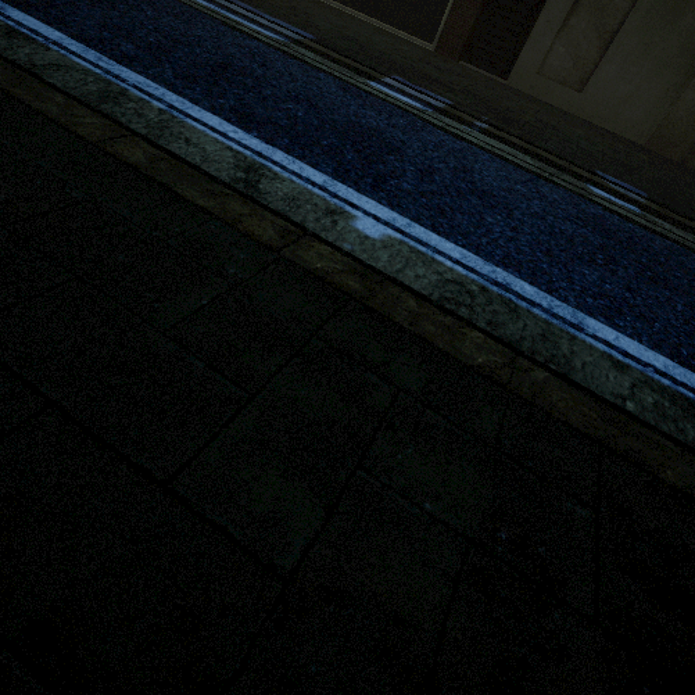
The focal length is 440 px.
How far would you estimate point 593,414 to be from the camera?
2.05m

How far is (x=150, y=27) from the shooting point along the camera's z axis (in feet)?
14.1

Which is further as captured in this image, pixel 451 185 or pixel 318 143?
pixel 451 185

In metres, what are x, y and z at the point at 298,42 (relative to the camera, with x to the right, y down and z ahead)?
(-0.70, -4.42, 6.04)

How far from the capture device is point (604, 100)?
8.77m

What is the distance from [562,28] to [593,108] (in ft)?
5.55

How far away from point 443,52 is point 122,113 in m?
9.21

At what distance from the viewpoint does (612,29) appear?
809 cm

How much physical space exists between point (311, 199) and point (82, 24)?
3.05 metres

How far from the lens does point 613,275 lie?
3.40m

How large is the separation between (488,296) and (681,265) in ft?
9.16

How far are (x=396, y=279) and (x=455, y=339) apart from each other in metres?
0.52

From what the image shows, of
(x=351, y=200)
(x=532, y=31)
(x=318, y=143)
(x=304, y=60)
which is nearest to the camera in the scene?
(x=351, y=200)

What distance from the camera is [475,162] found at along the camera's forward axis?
14.5ft

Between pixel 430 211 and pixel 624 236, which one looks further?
pixel 624 236

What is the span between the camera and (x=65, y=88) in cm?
280

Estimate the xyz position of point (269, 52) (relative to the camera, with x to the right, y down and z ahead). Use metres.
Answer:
(-0.94, -3.59, 5.08)

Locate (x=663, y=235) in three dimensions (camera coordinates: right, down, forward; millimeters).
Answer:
(3354, -1222, 4661)

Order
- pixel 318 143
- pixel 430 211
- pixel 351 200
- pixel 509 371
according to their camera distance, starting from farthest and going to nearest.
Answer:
pixel 318 143 > pixel 430 211 > pixel 351 200 > pixel 509 371

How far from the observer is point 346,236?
2558mm

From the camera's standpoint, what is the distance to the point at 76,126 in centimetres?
240

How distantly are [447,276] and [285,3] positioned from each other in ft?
27.4

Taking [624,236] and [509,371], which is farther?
[624,236]
